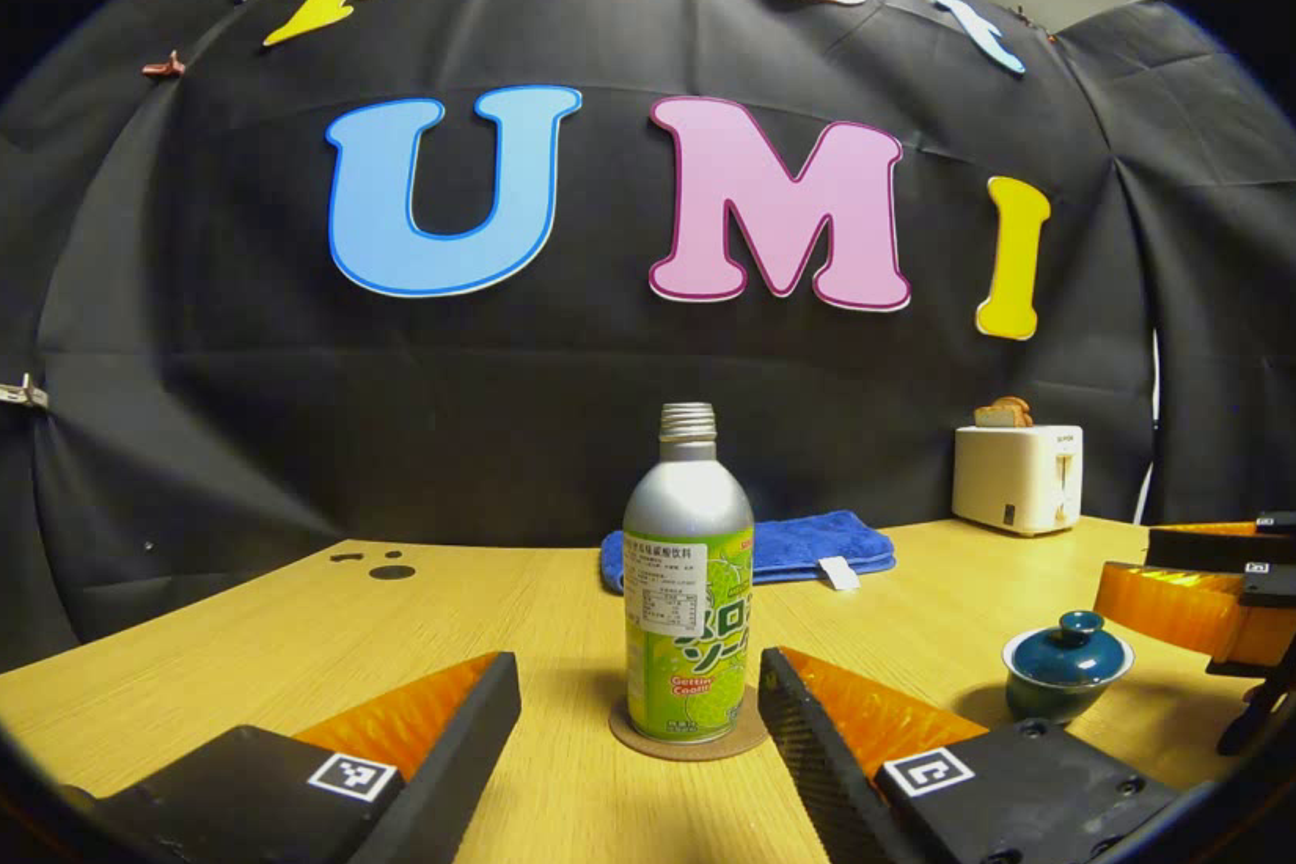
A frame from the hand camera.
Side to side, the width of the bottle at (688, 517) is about 6 centimetres.
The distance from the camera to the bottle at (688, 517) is 20 centimetres.
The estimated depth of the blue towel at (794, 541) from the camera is 56 centimetres.
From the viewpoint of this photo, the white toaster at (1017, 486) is 54 centimetres away.
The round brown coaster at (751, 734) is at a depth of 22 centimetres.
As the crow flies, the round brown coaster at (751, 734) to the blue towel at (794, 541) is 36 centimetres.
